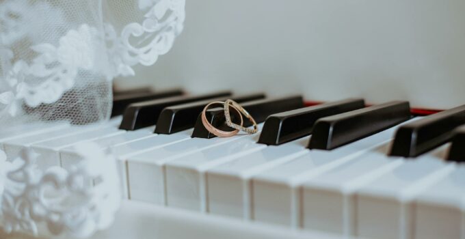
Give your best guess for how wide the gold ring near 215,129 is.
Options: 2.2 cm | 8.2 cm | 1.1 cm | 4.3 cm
2.2 cm
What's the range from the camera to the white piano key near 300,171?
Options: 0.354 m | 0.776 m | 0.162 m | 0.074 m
0.354 m
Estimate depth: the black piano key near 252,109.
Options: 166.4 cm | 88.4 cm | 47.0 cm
47.0 cm
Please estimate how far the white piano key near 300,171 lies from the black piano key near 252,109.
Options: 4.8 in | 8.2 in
4.8 in
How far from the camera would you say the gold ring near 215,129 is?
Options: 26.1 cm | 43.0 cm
43.0 cm
